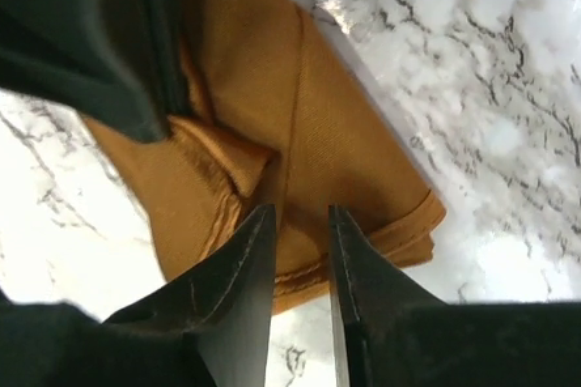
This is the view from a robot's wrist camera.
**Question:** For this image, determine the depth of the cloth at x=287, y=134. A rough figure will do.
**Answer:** Around 156mm.

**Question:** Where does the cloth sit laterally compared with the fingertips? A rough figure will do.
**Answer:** Maybe 4mm to the left.

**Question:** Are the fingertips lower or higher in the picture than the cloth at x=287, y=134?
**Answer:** The fingertips are lower in the picture.

